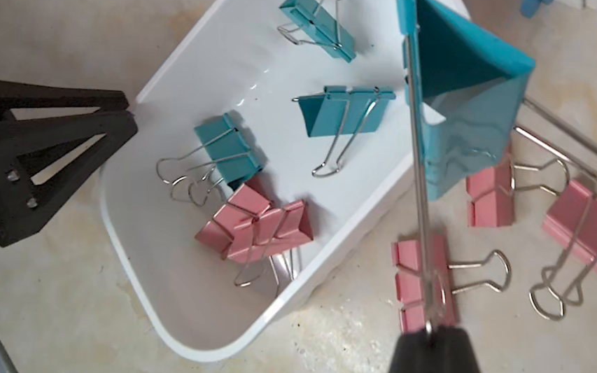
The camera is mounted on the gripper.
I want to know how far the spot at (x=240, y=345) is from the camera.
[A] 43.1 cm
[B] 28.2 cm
[B]

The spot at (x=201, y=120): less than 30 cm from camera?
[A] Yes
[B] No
[B]

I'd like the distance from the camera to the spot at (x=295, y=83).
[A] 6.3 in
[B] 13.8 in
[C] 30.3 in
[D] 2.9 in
[B]

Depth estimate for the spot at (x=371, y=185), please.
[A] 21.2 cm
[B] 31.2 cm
[B]

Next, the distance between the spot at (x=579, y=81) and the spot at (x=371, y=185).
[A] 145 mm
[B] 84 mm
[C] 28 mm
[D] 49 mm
[A]

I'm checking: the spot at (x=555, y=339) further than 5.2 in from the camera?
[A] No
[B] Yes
[B]

